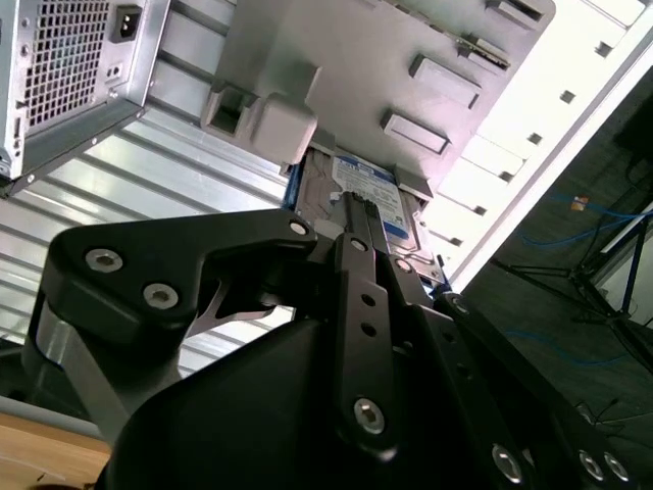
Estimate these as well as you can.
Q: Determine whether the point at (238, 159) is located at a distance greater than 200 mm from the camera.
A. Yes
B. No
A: A
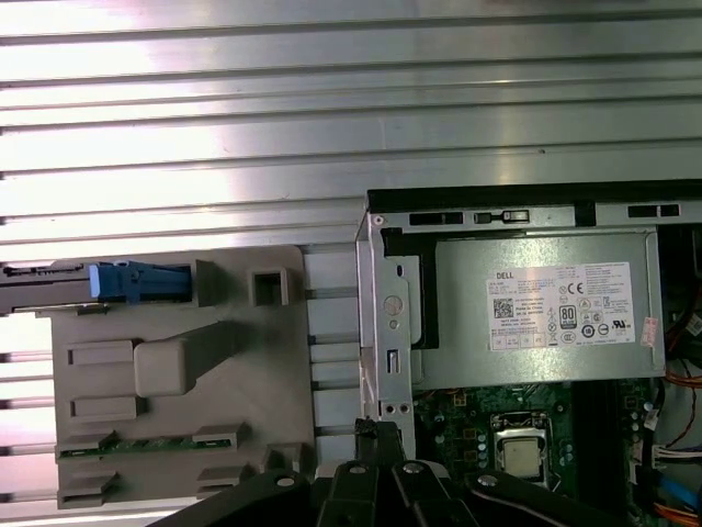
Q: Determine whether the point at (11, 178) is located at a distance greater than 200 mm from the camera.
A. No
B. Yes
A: B
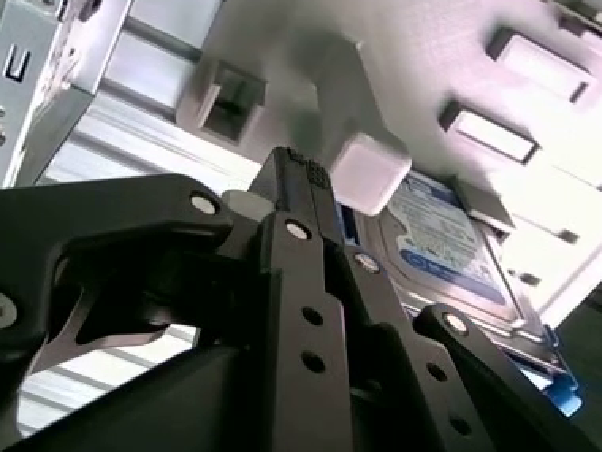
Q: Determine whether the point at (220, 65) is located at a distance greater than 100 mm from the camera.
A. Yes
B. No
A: A
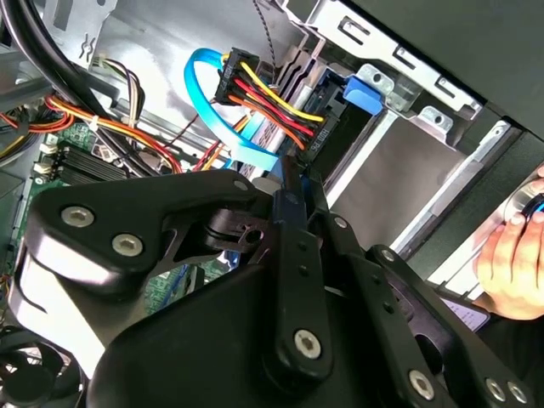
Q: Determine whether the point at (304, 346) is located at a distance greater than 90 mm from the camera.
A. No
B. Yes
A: A
